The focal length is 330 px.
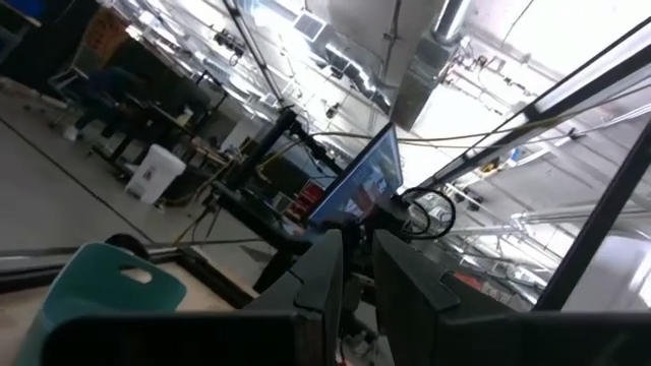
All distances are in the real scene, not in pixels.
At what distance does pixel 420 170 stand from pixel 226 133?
9.227ft

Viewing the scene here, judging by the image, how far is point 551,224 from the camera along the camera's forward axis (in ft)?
13.645

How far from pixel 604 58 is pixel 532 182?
238.7 cm

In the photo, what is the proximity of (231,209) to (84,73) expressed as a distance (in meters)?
4.284

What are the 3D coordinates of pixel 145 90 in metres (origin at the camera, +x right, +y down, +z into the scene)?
(-2.415, -1.260, 4.329)

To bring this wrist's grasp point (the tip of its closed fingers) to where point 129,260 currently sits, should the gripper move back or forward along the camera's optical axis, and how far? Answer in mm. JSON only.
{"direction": "forward", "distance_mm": 342}

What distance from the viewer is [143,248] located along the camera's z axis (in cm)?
60.0

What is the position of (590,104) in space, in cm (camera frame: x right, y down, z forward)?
(172.8, -54.1, 215.0)

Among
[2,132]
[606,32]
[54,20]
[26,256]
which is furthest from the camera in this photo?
[54,20]

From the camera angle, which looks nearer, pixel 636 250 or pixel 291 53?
pixel 636 250

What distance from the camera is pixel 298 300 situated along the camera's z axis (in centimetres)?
6.2

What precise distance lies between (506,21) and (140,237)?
11.637 ft

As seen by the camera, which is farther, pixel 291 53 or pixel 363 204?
pixel 291 53

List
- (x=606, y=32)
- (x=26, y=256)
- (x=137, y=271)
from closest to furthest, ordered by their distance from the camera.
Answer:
1. (x=137, y=271)
2. (x=26, y=256)
3. (x=606, y=32)

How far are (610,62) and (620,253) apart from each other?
2.512 m

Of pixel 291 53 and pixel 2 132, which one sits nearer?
pixel 2 132

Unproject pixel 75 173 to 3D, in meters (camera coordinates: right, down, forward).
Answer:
(-2.557, -0.130, 3.300)

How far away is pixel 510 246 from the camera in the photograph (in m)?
4.468

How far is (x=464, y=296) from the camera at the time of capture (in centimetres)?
6.3

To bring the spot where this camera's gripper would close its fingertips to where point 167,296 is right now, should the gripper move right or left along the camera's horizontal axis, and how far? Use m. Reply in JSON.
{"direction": "left", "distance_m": 0.239}

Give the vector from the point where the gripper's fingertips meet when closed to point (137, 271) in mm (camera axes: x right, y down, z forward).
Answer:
(-282, 103, 357)

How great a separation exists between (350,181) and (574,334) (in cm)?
106.0

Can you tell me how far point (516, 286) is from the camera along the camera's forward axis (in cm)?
439.3

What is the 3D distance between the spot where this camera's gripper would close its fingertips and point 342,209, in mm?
1101

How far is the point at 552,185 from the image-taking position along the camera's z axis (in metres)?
3.836

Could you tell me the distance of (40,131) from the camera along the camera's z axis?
12.014ft

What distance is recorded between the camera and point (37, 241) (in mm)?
1990
